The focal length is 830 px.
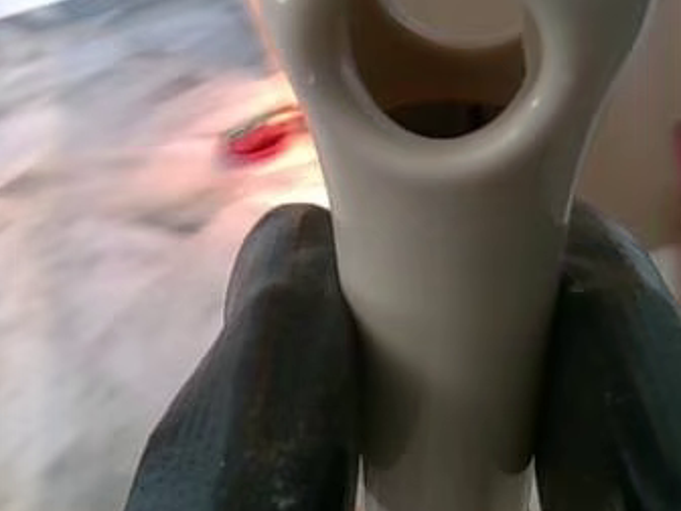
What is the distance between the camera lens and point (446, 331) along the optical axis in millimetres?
72

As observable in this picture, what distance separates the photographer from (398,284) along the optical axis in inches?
2.77

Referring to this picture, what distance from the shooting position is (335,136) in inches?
2.59

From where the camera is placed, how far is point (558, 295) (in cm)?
7.7
